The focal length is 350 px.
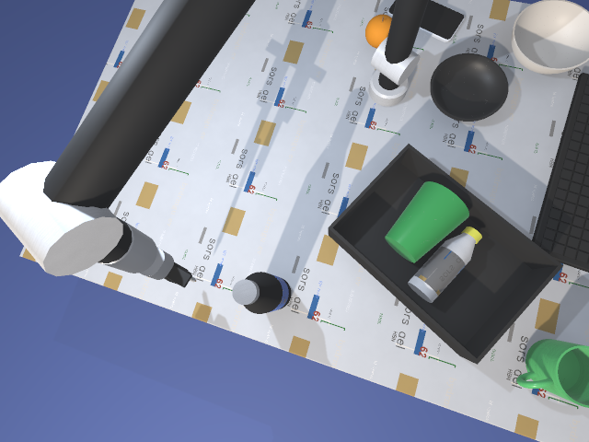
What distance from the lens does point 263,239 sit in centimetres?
67.0

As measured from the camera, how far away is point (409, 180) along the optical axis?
2.169ft

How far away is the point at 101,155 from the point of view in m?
0.23

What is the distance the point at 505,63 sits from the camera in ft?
2.27

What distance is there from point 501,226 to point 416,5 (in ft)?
1.17

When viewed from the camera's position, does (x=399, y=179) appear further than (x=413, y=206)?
Yes

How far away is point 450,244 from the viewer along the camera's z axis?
589 mm

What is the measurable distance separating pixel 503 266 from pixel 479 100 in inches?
12.43

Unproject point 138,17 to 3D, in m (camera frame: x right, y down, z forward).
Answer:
(-0.356, -0.463, 0.807)

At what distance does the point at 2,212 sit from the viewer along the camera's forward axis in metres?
0.24

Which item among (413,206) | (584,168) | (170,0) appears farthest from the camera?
(584,168)

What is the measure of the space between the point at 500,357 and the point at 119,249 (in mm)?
602

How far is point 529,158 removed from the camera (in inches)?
25.53

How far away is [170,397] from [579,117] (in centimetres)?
163.1

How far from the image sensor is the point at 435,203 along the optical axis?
561 millimetres

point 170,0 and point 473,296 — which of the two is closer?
point 170,0

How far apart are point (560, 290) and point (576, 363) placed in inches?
4.53

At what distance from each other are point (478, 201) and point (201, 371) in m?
1.34

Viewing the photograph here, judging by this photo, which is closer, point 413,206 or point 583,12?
point 413,206

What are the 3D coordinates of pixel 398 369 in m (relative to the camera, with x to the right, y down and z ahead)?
(0.177, 0.252, 0.599)

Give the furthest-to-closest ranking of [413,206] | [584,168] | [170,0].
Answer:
1. [584,168]
2. [413,206]
3. [170,0]

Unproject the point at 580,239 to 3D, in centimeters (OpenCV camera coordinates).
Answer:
(48.3, 3.2, 59.8)

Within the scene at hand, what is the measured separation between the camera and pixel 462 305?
0.61 metres
